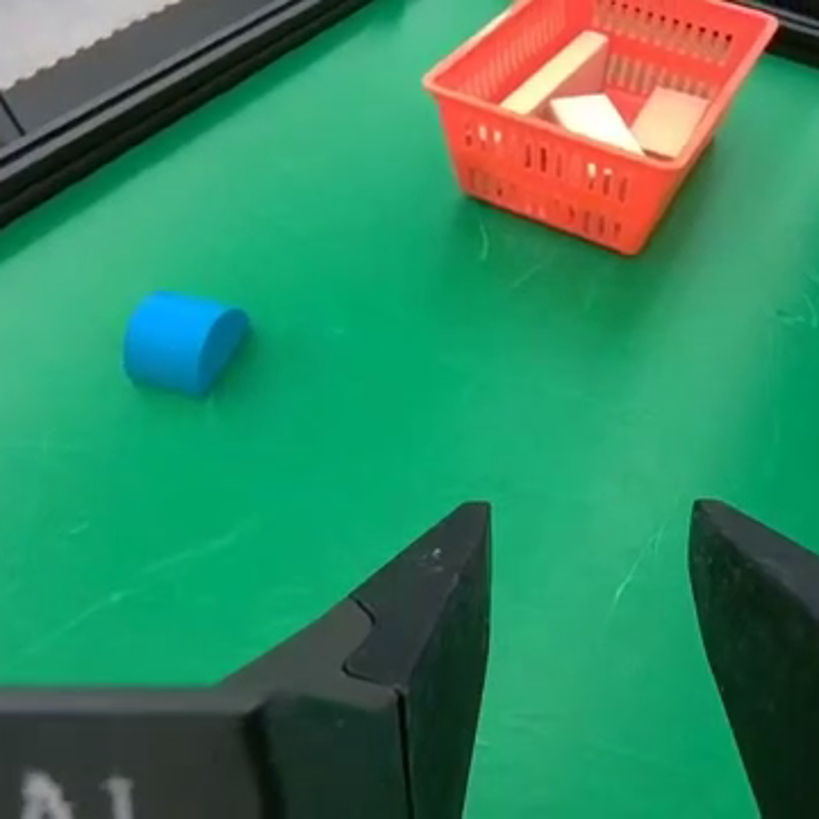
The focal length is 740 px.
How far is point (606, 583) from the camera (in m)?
0.231
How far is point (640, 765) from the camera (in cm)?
19.9
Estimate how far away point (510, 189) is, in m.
0.321
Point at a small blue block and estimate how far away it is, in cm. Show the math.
Pixel: (185, 331)
Edge pixels: (129, 330), (230, 355)
Size in pixels = √((230 - 129)² + (355 - 330)²) = 104 px
Actual size ≈ 3.5 cm
Distance from the camera = focal length × actual size / size in pixels = 740 × 3.5 / 104 = 24.9 cm
